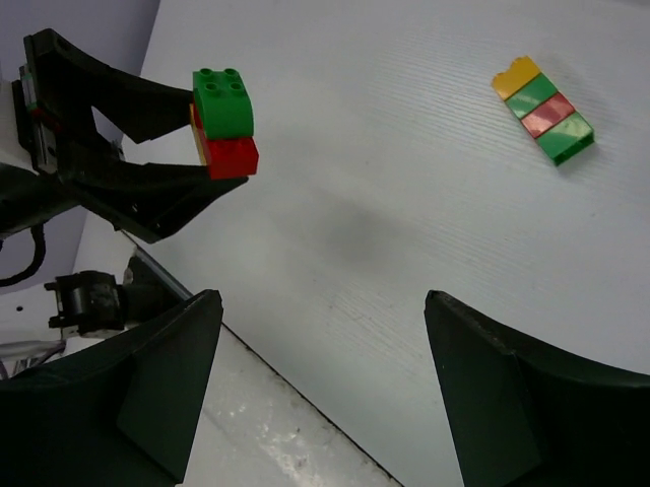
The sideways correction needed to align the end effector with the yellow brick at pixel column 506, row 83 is 141 millimeters right.
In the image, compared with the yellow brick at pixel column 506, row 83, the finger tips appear lower.
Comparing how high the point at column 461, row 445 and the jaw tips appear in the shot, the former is lower.
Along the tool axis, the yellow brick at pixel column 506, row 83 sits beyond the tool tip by 213 millimeters.
